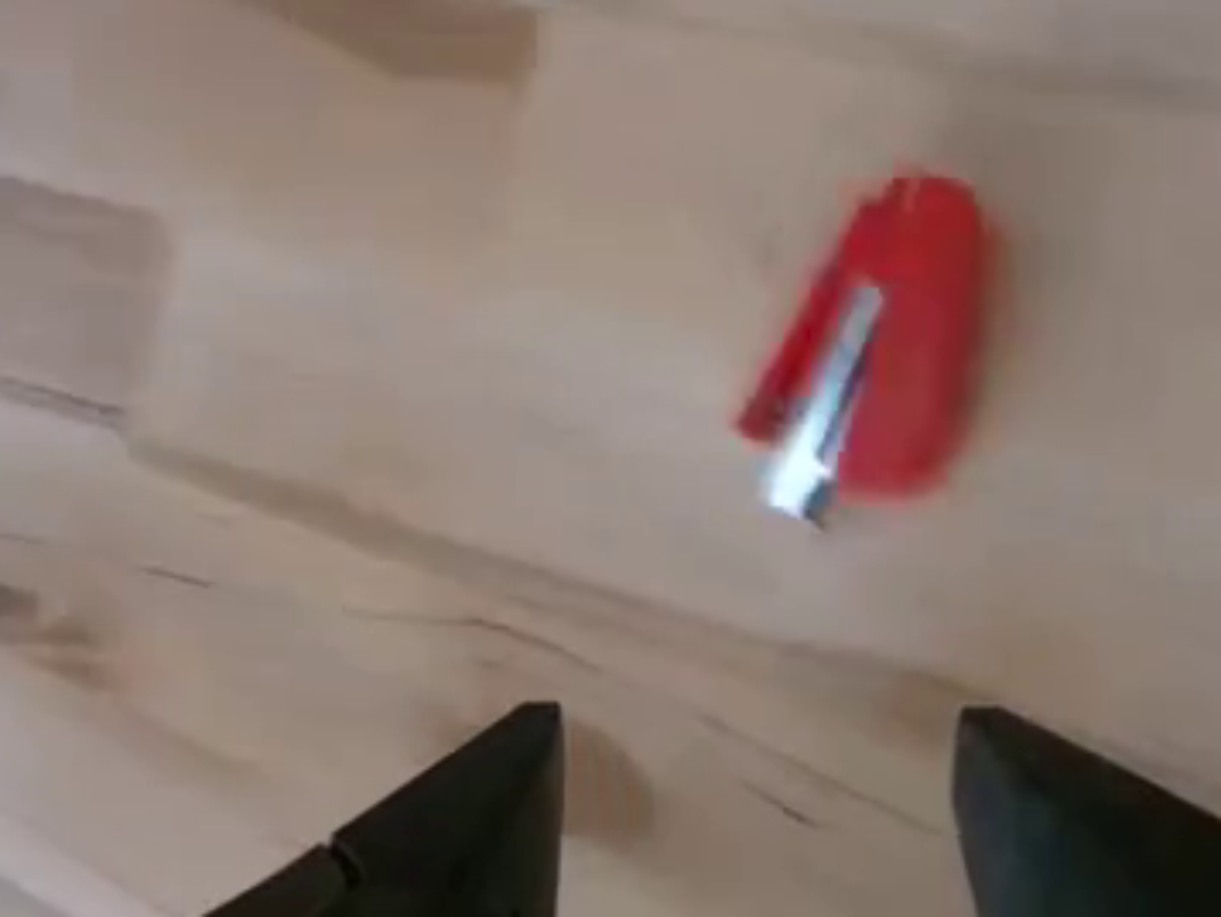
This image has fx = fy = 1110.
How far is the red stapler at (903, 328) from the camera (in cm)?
14.1
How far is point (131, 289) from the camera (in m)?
0.199
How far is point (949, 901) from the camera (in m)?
0.150
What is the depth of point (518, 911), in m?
0.074
